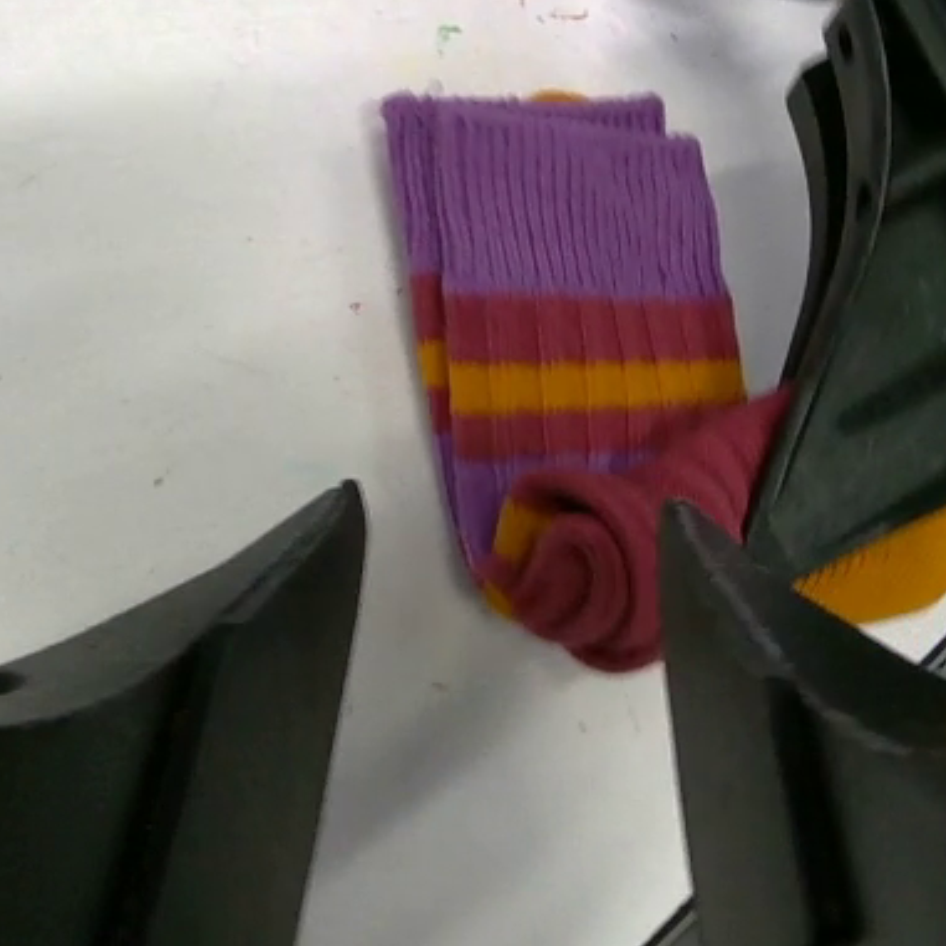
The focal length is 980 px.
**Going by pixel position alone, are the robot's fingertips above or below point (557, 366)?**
below

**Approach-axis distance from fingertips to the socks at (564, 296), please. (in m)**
0.075

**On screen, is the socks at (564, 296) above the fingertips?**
yes

